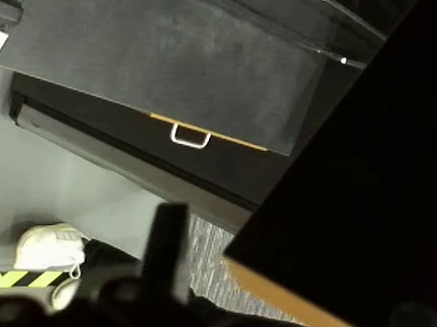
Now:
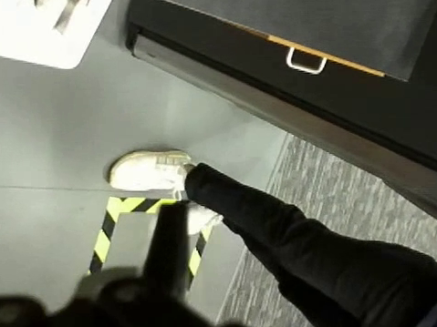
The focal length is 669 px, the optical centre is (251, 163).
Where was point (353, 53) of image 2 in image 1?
[235, 130]
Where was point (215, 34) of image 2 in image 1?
[102, 105]
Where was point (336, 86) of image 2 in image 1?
[222, 162]
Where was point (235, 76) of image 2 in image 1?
[123, 148]
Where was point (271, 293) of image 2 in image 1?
out of view
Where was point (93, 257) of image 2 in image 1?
out of view
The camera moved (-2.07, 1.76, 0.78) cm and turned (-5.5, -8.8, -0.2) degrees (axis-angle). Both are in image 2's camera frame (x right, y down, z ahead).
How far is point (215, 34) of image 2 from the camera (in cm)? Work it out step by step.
Same point in image 1: (102, 105)
Lens distortion: small
Corrected for the turn = (102, 105) rotated by (5.5, 8.8, 0.2) degrees = (206, 41)
Parallax in x = 206 - 215 = -9 px, too small to triangulate
Depth ≈ 165.1 cm
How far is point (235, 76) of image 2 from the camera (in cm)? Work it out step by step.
Same point in image 1: (123, 148)
Lens distortion: small
Corrected for the turn = (123, 148) rotated by (5.5, 8.8, 0.2) degrees = (227, 84)
Parallax in x = 227 - 235 = -8 px, too small to triangulate
Depth ≈ 161.4 cm
